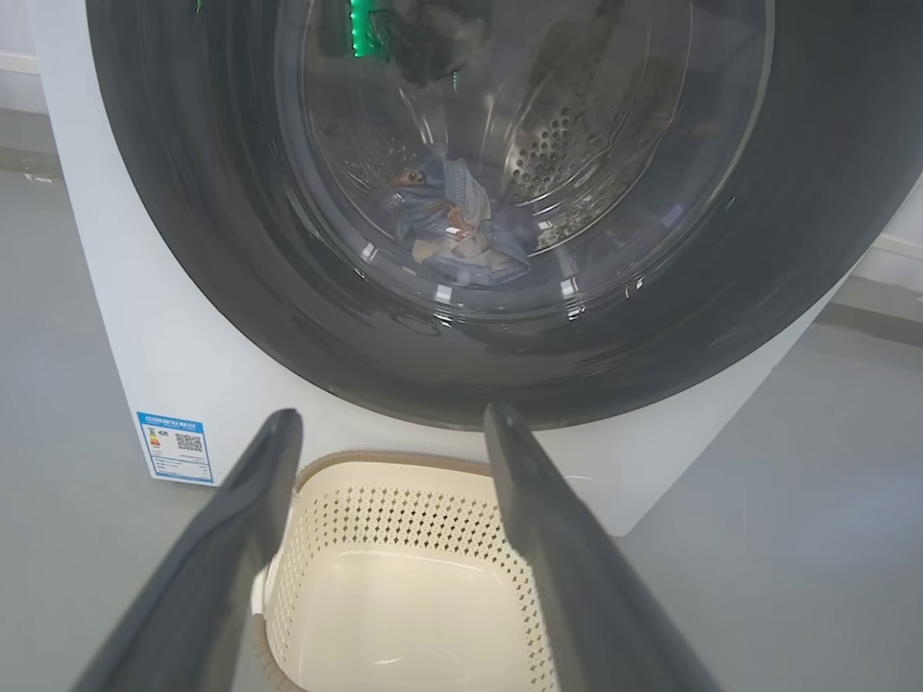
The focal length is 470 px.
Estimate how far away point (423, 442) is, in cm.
45.9
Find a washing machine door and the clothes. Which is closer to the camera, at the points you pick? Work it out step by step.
Washing machine door: pixel (196, 193), depth: about 29.2 cm
Clothes: pixel (455, 226), depth: about 39.8 cm
Comparison: 29.2 < 39.8
Closer to the camera: washing machine door
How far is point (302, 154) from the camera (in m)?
0.320
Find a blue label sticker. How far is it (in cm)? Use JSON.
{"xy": [175, 446], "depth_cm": 48.2}
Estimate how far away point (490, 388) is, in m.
0.367
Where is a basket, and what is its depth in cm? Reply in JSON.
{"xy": [408, 509], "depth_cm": 49.1}
